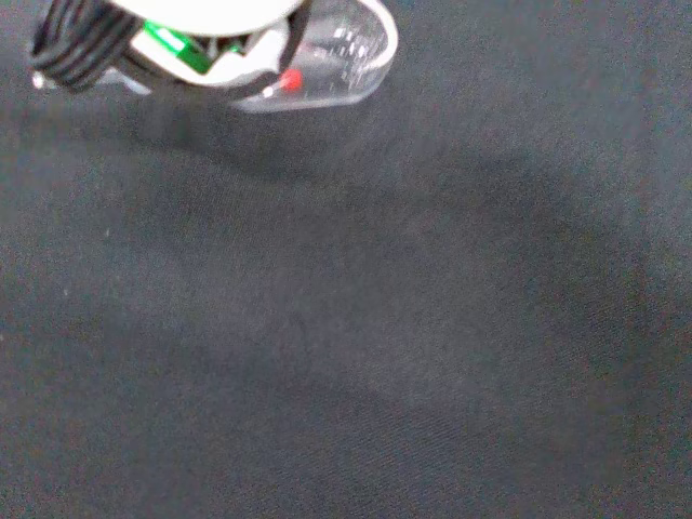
I'd like the distance from the camera to the point at (424, 274). -> 18.8 cm
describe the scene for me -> Most of the view is a plain dark grey, fabric-like surface with soft shadows. At the top, towards the left, is a cluster with a white rounded part, black cabling, something bright green and a clear rounded piece with a small red spot. The cluster is cut off by the top edge and a bit blurry.
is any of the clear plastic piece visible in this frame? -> Yes, a clear rounded piece shows near the top edge.
Looking at this photo, is the point @ (341, 61) or the point at (410, 357) farther from where the picture was taken? -> The point @ (341, 61)
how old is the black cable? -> Can't tell its age from a photo.
What's the camera's distance to the point at (48, 298)? -> 17.9 cm
Roughly how far is the point at (12, 168) from the point at (8, 393) in the actual scene? -> 6.7 cm
